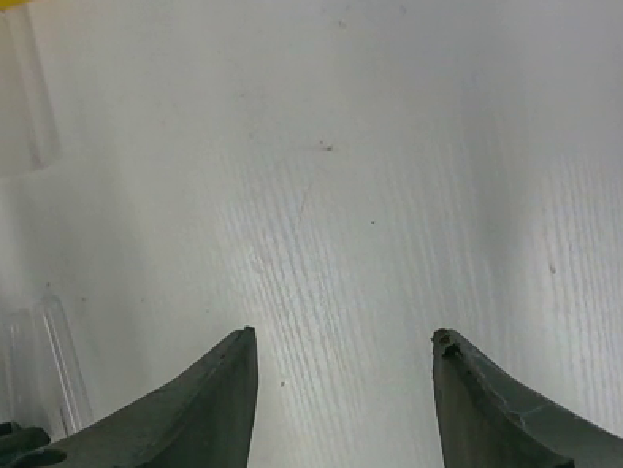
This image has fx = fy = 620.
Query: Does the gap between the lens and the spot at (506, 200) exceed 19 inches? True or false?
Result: False
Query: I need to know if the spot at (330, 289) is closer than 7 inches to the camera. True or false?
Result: False
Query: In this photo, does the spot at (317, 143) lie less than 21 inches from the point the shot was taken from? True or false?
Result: True
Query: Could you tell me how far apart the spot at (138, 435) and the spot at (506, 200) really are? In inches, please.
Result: About 7.8 inches
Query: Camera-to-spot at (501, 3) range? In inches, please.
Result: About 9.5 inches
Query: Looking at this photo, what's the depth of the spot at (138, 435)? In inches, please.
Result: About 3.3 inches
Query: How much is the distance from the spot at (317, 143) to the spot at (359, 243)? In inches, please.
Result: About 1.8 inches
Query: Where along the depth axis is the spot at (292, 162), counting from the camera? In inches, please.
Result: About 10.7 inches
